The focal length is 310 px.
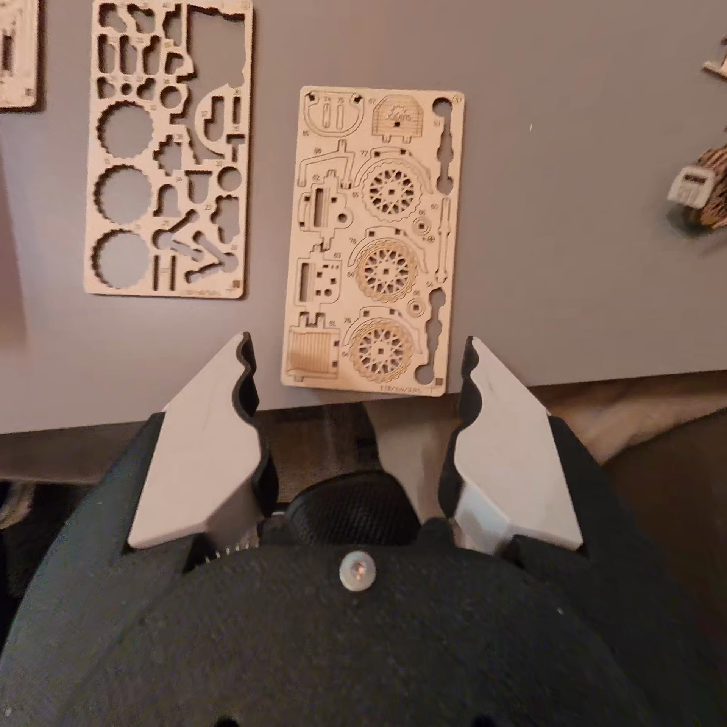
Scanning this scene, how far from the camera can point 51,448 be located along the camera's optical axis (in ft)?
0.71

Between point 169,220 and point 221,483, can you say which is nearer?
point 221,483

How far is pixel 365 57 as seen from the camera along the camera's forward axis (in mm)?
170

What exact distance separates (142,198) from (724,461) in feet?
1.15

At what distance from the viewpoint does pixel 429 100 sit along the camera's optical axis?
168 millimetres

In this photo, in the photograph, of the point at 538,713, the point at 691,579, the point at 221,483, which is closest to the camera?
the point at 538,713

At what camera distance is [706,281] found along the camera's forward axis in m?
0.16

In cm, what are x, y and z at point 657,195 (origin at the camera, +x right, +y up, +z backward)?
(15.9, 9.1, -16.5)

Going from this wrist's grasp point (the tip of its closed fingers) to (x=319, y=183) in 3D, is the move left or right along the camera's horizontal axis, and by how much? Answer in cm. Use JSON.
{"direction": "left", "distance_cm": 2.4}

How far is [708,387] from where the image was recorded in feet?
0.58

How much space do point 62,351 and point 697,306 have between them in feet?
1.16

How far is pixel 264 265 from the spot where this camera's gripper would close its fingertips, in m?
0.07

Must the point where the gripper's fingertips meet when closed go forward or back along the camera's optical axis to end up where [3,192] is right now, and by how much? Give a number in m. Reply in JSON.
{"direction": "forward", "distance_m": 0.023}

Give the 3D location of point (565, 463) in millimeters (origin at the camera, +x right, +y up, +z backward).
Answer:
(49, -24, -73)

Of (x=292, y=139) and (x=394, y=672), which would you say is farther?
(x=292, y=139)

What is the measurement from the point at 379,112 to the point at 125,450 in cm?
19.8

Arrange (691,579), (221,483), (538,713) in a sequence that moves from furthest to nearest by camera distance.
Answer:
(691,579) > (221,483) > (538,713)

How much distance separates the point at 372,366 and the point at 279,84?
16.8 centimetres

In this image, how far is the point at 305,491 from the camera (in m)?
0.15

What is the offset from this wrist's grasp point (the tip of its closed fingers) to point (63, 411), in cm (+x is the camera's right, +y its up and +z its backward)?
(-17.2, -4.2, -2.2)

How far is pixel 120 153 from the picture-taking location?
17.4cm

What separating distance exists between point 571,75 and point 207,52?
202 mm

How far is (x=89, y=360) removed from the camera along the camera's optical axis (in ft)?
0.57

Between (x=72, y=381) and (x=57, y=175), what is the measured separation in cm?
11.8

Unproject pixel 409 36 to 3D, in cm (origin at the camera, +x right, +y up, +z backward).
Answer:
(2.5, 18.2, -16.9)

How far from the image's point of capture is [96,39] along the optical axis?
0.559ft
